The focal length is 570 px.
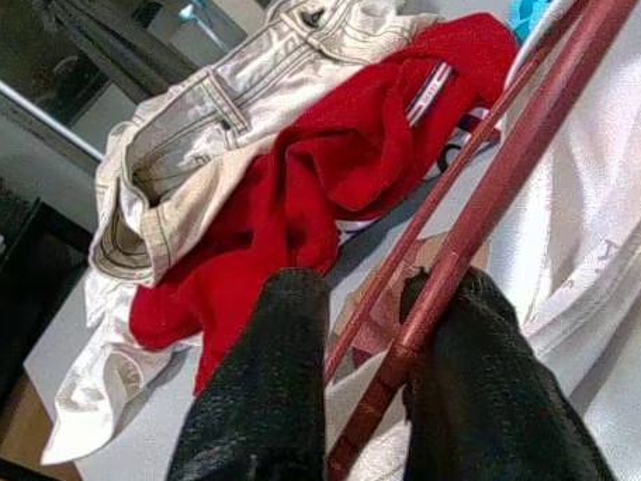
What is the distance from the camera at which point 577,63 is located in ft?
0.237

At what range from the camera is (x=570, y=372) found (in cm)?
18.7

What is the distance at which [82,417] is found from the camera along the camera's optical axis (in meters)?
0.478

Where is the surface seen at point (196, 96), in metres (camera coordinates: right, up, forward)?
(-0.089, 0.102, 0.399)

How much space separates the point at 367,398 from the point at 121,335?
0.453m

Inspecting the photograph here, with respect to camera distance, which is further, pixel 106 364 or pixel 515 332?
pixel 106 364

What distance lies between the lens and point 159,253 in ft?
1.246

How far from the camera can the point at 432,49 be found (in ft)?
1.120

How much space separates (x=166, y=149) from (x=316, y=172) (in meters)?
0.149

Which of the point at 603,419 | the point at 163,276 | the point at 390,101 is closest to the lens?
the point at 603,419

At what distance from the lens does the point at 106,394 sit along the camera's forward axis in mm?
430

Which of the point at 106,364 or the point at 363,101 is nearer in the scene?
the point at 363,101

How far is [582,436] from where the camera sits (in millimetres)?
64

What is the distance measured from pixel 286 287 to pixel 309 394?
21 mm

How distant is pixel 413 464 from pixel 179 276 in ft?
1.134

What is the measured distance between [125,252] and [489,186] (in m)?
0.403

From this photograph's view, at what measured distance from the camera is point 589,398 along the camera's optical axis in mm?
180

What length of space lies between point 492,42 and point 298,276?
0.299 metres

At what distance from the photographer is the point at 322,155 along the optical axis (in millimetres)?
322

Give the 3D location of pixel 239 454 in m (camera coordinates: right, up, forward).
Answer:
(-0.008, -0.022, 0.059)

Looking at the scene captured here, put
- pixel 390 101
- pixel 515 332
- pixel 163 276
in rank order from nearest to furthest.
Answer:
pixel 515 332 < pixel 390 101 < pixel 163 276

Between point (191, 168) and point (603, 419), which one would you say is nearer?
point (603, 419)

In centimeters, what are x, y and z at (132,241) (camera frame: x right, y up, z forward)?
(-14.7, -0.1, 44.3)
